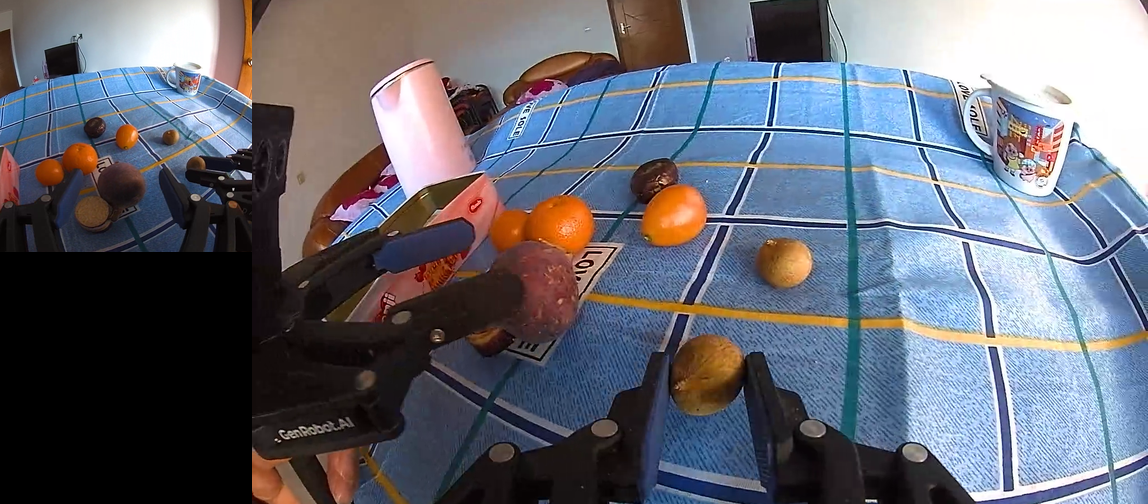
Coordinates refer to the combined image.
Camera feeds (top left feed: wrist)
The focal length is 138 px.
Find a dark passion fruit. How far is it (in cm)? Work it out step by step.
Pixel: (95, 127)
Opposite edges: (87, 135), (103, 119)
Size in the image = √((103 - 87)² + (135 - 119)²) = 23 px
Actual size ≈ 3.9 cm
Distance = focal length · actual size / size in the image = 138 · 3.9 / 23 = 23.4 cm
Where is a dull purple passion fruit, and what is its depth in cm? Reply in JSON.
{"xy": [122, 185], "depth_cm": 11.5}
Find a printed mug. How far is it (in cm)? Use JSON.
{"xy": [187, 78], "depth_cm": 35.7}
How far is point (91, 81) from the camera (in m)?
0.374
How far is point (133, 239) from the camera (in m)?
0.108
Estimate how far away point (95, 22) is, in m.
1.117
